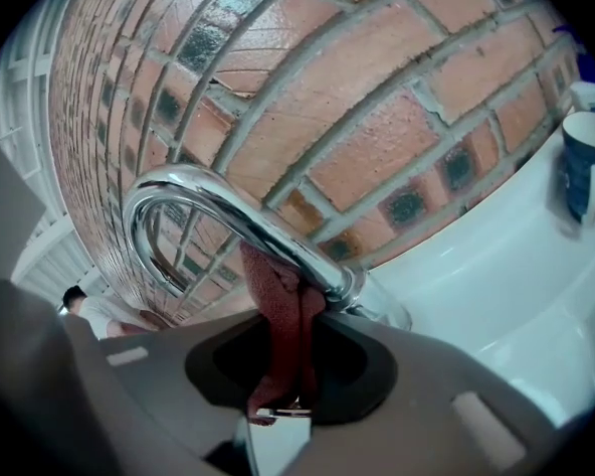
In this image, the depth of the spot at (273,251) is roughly 0.09 metres.
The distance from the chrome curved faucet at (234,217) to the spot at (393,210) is 0.14 metres.
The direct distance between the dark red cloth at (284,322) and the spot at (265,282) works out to 0.03 metres.
